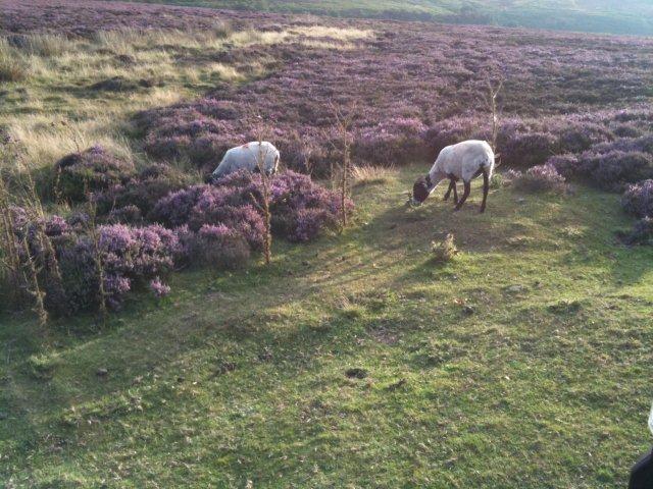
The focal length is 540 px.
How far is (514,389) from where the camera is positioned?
18.4ft

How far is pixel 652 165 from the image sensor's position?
12242mm

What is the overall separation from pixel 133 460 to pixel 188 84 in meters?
20.4

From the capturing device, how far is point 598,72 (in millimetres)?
26188

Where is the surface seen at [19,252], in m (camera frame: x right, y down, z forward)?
(-4.50, 0.11, 7.96)

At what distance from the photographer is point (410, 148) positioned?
50.0ft

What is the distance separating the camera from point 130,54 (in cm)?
2622

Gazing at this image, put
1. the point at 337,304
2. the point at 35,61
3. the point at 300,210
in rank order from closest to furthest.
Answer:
the point at 337,304
the point at 300,210
the point at 35,61

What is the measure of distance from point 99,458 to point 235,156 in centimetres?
828

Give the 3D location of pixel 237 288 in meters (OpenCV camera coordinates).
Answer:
(-1.33, 0.66, 8.07)

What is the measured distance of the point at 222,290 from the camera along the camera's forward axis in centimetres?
802

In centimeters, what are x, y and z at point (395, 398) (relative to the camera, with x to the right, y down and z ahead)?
(71, 159, 559)

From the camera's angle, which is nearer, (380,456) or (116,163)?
(380,456)

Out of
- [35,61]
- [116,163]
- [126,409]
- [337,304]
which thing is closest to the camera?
[126,409]

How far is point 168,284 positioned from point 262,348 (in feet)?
7.47

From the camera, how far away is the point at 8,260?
7.74m

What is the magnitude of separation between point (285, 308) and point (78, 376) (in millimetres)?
2641

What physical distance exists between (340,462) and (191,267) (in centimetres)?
473

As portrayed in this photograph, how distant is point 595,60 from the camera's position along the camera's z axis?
99.0 feet

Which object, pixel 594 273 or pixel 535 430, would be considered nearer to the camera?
pixel 535 430

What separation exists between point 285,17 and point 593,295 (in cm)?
4936

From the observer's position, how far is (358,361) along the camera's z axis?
6.36m

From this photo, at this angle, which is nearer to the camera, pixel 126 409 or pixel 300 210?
pixel 126 409
